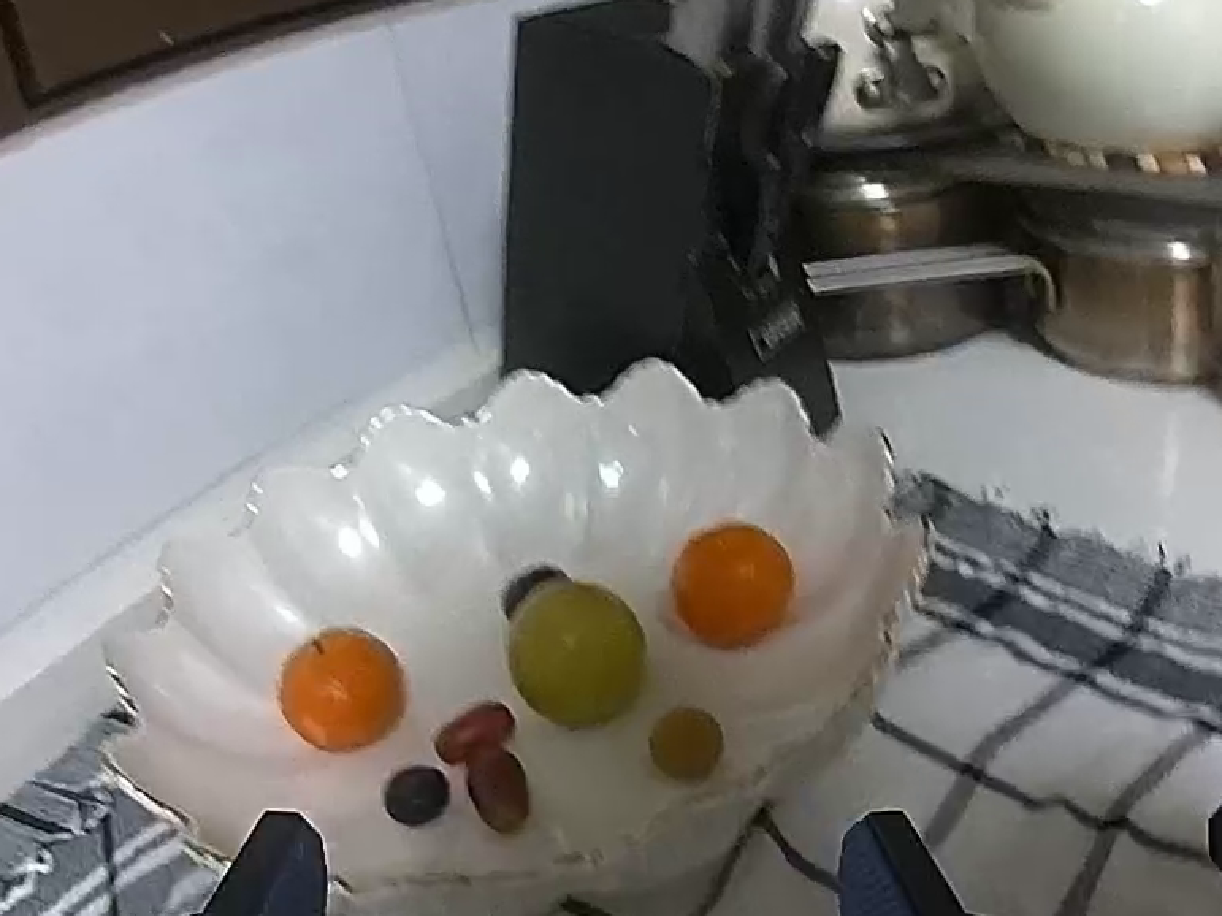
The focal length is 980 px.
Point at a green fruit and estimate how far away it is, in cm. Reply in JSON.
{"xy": [571, 647], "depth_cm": 31.4}
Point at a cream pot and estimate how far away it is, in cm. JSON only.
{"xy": [1108, 18], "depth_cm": 33.7}
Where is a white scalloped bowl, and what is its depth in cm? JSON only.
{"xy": [403, 539], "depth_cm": 41.9}
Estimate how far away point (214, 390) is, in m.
0.424
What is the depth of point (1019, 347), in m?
0.524
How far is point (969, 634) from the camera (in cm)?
33.7
